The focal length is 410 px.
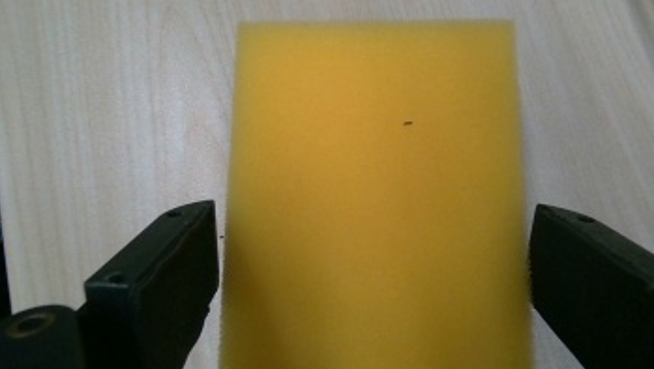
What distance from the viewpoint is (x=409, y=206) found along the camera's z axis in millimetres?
80

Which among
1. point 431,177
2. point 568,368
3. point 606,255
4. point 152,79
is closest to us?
point 606,255

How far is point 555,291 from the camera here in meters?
0.083

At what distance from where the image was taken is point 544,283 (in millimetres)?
87

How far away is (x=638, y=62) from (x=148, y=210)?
0.165m

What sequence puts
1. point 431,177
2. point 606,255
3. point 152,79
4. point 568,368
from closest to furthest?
1. point 606,255
2. point 431,177
3. point 568,368
4. point 152,79

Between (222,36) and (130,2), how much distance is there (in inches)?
1.44

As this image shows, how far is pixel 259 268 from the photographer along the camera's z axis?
81 millimetres

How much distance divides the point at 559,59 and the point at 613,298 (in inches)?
3.63

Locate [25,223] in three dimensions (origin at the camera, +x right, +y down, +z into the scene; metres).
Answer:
(-0.099, 0.013, 0.134)

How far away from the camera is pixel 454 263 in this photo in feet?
0.259

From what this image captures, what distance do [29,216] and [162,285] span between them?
9.5cm

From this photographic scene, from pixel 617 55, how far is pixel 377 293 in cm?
11.8

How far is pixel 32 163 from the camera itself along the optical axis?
0.137 m

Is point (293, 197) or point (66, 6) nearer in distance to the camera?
point (293, 197)

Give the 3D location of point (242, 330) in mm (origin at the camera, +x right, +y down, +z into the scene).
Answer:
(-17, 29, 80)

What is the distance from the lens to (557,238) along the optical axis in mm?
83

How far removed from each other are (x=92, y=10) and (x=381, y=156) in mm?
122

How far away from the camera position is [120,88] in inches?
5.51

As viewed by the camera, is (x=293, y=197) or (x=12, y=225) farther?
(x=12, y=225)

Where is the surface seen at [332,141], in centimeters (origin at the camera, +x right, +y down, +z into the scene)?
(0.1, -1.0, 9.9)

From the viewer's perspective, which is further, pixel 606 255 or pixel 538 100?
pixel 538 100

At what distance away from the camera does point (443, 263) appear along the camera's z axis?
3.11 inches
